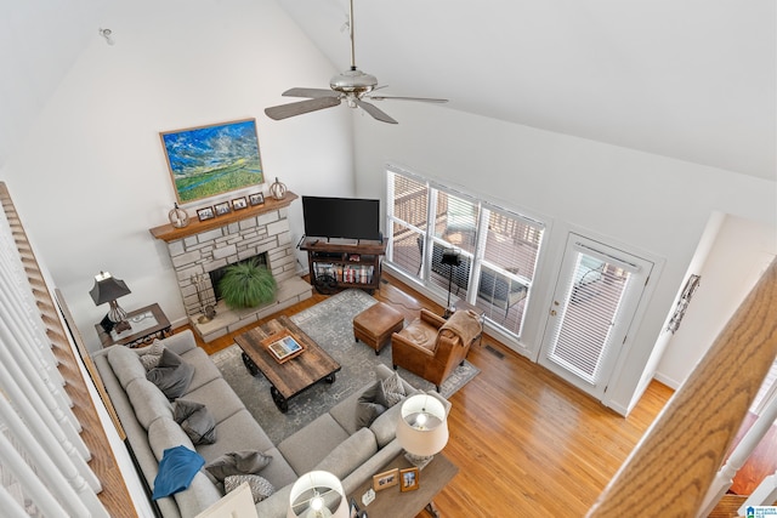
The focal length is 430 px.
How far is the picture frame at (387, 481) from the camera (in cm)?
325.8
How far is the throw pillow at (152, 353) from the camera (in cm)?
439.8
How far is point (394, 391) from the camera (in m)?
4.004
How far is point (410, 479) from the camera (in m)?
3.285
